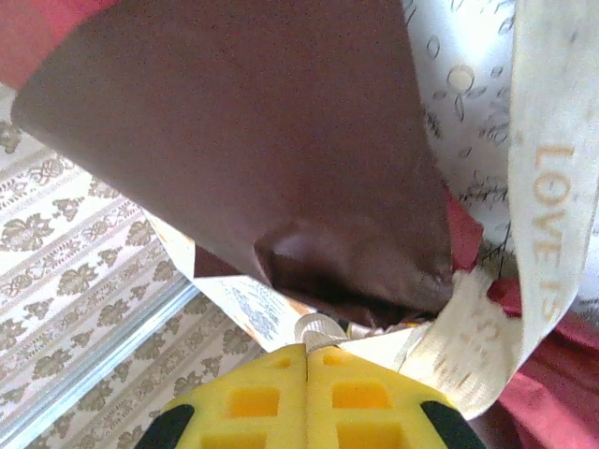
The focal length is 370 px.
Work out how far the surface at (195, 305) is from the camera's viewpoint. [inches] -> About 33.9 inches.
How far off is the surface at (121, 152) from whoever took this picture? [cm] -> 12.9 centimeters or so.
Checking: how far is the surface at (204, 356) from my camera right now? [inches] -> About 31.0 inches.
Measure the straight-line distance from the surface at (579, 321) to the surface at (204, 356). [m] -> roughly 0.773 meters
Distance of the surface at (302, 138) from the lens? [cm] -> Close to 11.1 centimeters.
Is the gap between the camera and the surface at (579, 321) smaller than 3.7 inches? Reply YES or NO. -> NO
